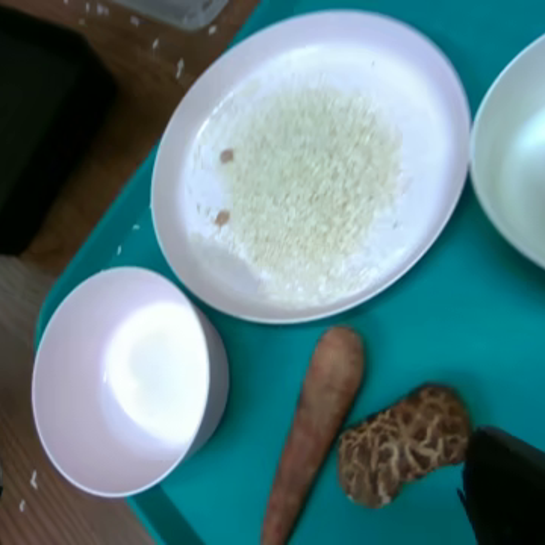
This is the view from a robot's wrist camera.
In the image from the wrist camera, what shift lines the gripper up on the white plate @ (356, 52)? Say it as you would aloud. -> Right seventy-one millimetres; up sixty-nine millimetres
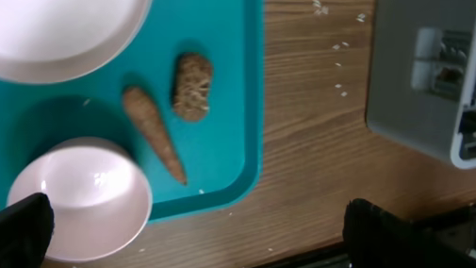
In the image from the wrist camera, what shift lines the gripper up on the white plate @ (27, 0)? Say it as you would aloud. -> Left one hundred forty-one millimetres; up thirty-seven millimetres
